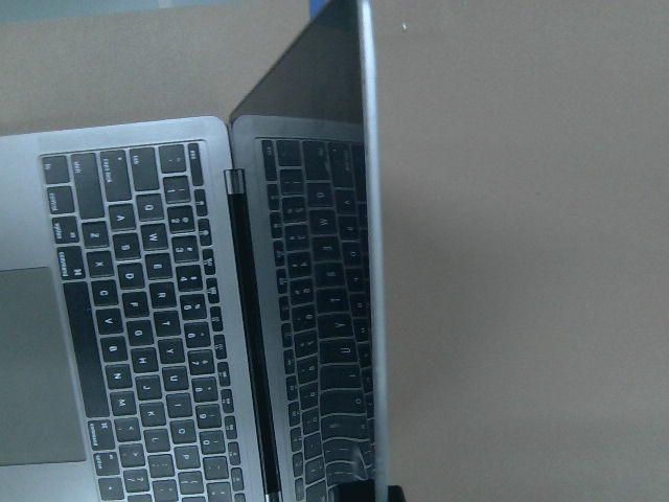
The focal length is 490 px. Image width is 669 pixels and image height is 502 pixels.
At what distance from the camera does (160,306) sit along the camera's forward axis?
31.5 cm

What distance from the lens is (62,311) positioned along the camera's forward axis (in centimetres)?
31.1

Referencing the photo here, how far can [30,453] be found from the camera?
1.072 feet

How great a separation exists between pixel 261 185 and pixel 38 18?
17.9cm

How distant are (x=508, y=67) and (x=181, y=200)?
0.718 ft

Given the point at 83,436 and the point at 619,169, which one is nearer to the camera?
the point at 619,169

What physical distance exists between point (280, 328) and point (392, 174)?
12.3 centimetres

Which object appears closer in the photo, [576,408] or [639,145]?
[639,145]

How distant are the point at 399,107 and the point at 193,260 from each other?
0.535 feet

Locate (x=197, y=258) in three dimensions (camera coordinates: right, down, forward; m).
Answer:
(-0.088, 0.004, 0.310)

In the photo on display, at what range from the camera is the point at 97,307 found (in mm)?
314

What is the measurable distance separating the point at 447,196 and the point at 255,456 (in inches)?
8.62

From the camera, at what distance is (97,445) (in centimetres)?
32.8

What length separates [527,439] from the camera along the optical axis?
337 mm

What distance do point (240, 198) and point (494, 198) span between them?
16.2cm

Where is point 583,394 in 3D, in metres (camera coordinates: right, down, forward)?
(0.169, 0.096, 0.329)

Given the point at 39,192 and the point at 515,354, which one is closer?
the point at 39,192

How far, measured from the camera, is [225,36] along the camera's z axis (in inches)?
11.88

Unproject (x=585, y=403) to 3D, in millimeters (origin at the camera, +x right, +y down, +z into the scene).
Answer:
(171, 102, 330)

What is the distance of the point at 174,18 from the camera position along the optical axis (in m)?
0.302

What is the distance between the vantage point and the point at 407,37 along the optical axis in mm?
299
